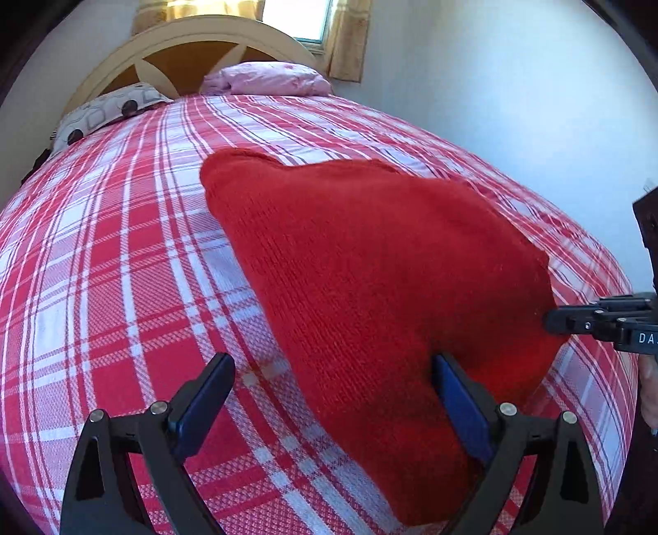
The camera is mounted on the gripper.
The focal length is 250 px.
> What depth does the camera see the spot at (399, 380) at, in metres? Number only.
0.085
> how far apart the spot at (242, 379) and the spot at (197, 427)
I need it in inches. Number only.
2.0
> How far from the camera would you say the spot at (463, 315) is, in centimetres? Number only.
10.7
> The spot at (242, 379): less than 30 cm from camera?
yes
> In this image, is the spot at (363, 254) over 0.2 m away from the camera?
no
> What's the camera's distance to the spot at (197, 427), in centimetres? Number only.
6.6
